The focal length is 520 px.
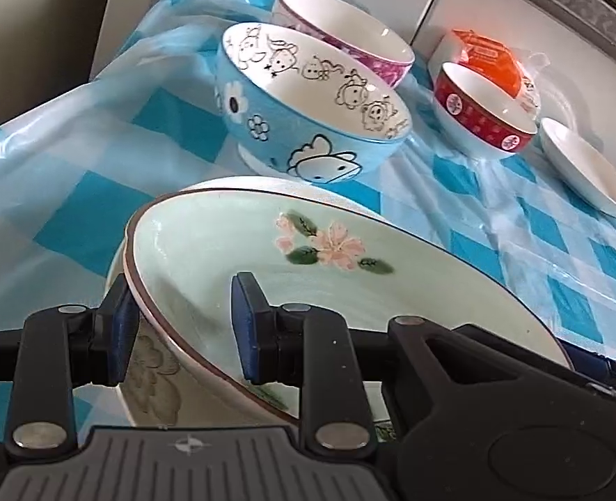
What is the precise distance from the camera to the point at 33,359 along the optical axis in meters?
0.08

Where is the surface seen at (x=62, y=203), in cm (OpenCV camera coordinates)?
(-10.6, -1.9, 20.8)

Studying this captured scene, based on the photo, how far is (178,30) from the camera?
353 millimetres

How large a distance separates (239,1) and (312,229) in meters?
0.34

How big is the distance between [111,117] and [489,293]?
21.4 centimetres

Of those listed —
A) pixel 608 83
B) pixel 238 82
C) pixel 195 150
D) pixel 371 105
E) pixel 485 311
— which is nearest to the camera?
pixel 485 311

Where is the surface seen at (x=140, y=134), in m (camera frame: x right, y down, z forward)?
(-0.090, -0.062, 0.264)

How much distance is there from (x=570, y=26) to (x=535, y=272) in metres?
0.38

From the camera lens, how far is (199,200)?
0.19 meters

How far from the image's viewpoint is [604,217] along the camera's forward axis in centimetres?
55.1

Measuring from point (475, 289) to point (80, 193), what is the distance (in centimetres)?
18.1

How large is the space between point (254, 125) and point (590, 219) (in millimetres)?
443

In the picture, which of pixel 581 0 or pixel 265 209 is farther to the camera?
pixel 581 0

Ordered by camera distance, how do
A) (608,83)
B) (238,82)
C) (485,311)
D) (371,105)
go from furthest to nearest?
1. (608,83)
2. (371,105)
3. (238,82)
4. (485,311)

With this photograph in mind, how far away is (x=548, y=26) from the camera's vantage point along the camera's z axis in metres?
0.56

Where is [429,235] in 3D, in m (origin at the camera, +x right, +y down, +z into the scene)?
(0.080, -0.008, 0.334)

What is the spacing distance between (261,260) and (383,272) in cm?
5.6

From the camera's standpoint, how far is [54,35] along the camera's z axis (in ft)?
2.11

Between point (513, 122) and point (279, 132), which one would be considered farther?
point (513, 122)

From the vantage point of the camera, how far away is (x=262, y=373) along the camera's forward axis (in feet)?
0.36

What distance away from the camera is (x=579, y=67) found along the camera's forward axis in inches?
23.36

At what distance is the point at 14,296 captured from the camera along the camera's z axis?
168mm

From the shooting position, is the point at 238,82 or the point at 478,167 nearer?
the point at 238,82
